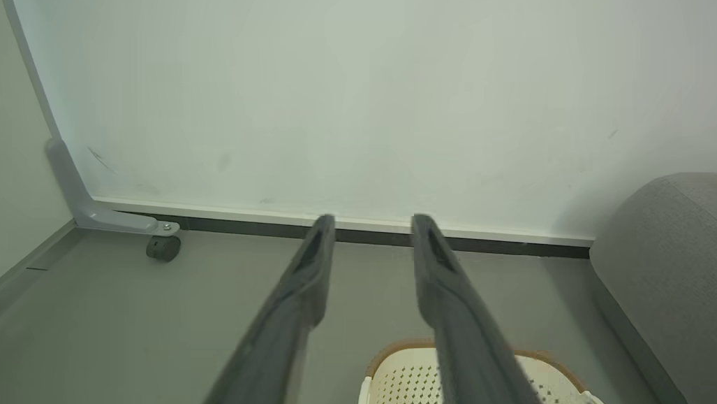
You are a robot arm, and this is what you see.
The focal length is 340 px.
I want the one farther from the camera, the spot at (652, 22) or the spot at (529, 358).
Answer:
It's the spot at (652, 22).
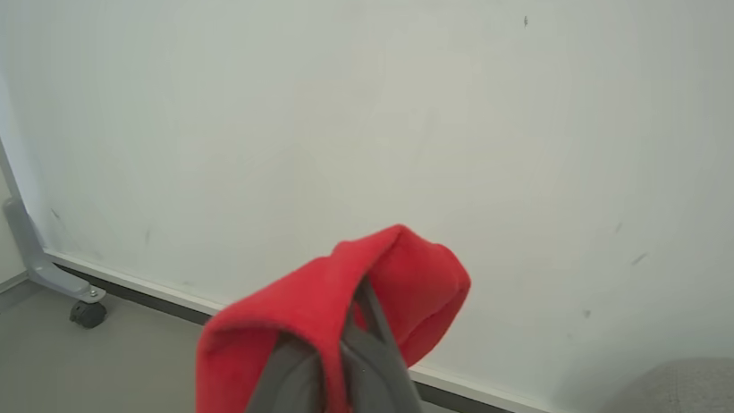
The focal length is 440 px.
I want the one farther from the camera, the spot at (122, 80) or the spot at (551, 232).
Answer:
It's the spot at (122, 80).
